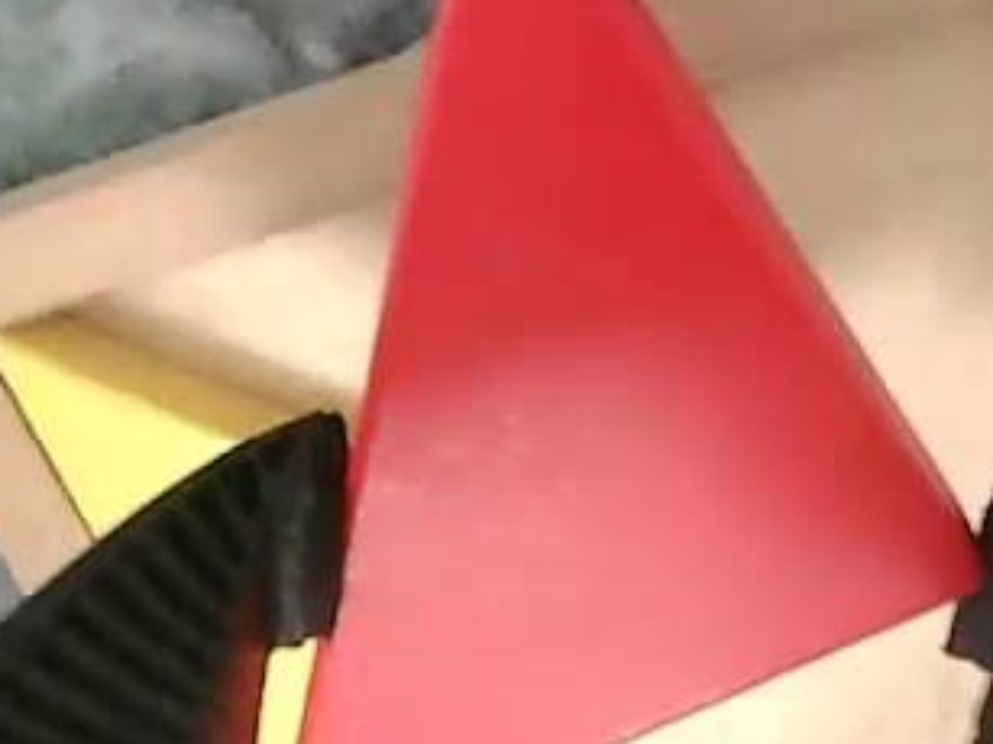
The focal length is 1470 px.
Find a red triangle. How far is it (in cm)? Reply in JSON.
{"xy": [642, 483], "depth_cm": 10.6}
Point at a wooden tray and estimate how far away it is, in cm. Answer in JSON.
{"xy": [965, 63], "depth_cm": 12.8}
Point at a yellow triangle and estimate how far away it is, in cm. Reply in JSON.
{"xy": [124, 425], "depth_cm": 14.2}
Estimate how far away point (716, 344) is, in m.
0.101
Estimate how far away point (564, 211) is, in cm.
9.8
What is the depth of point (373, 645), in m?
0.114
